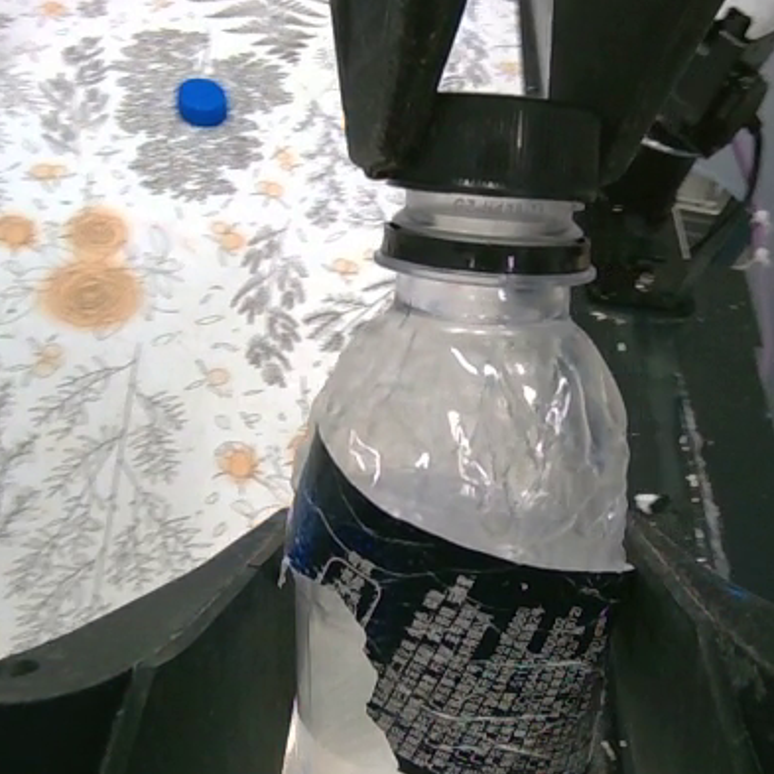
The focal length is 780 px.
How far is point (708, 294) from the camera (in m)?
0.491
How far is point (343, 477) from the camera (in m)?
0.102
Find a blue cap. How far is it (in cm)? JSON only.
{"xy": [199, 99], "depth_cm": 45.1}
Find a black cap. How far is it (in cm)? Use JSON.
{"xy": [489, 144], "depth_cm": 9.5}
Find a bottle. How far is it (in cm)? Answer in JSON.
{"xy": [457, 568], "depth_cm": 10.0}
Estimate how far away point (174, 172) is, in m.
0.433
